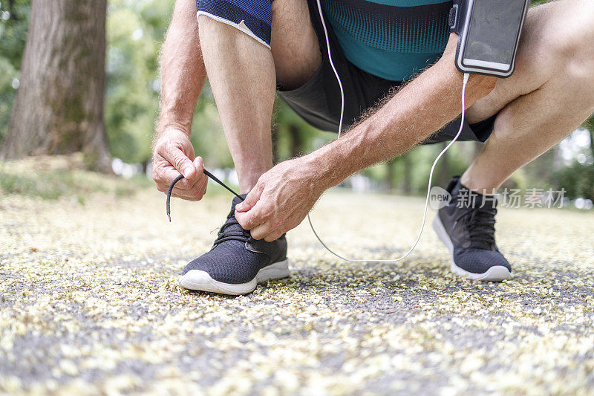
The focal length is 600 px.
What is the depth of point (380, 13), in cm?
104.1
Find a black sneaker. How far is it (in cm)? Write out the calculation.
Position in the image: (236, 261)
Endpoints: (180, 278), (286, 247)
Apparent size = √((286 − 180)² + (278 − 247)²) = 110 px
Real size ≈ 17.6 cm
Depth = focal length × real size / apparent size = 600 × 17.6 / 110 = 96.0 cm
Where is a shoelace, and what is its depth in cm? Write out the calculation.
Position in the image: (181, 177)
Endpoints: (167, 197), (226, 184)
Apparent size = √((226 − 167)² + (197 − 184)²) = 60 px
Real size ≈ 9.7 cm
Depth = focal length × real size / apparent size = 600 × 9.7 / 60 = 97.0 cm
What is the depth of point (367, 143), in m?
0.921
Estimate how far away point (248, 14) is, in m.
0.972
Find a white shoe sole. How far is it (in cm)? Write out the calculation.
Position in the image: (230, 287)
Endpoints: (180, 285), (288, 273)
Apparent size = √((288 − 180)² + (285 − 273)²) = 109 px
Real size ≈ 16.8 cm
Depth = focal length × real size / apparent size = 600 × 16.8 / 109 = 92.5 cm
